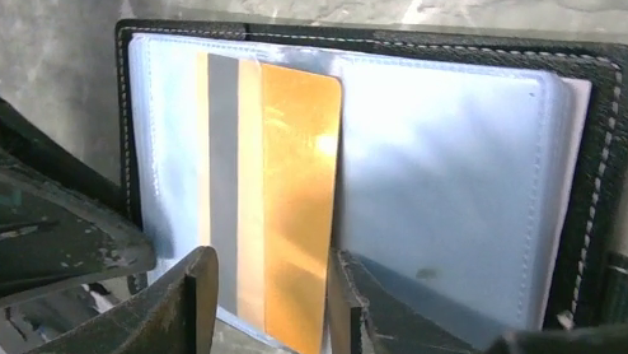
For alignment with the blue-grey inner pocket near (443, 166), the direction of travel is right.
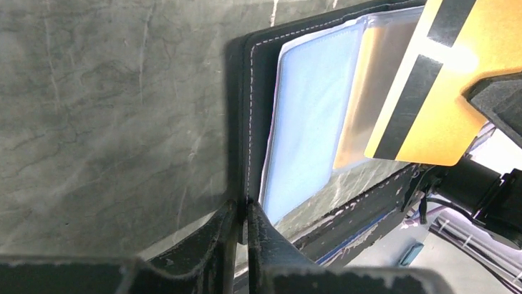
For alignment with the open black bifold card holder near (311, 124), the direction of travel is right.
